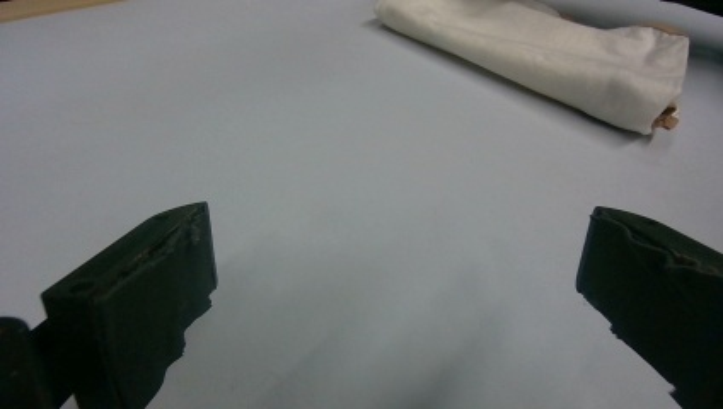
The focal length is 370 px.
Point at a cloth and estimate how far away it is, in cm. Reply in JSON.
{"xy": [546, 58], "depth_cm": 24.8}
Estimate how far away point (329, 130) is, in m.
0.21
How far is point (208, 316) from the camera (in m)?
0.13
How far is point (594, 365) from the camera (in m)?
0.13
